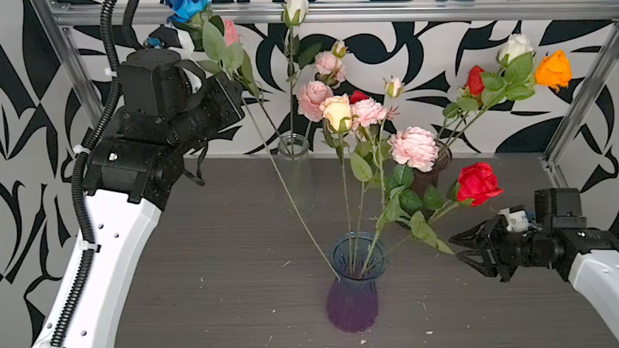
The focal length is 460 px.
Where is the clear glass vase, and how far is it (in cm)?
(295, 170), 104.7 cm
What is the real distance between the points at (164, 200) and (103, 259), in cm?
9.5
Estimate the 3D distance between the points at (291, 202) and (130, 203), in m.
0.316
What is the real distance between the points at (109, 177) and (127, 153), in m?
0.030
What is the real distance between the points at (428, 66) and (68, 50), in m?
0.820
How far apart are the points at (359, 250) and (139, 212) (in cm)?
44.9
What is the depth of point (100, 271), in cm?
43.5
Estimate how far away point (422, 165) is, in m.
0.695
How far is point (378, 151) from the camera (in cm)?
75.0
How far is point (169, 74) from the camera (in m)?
0.491
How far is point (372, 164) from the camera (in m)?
0.767
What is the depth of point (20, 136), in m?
0.886
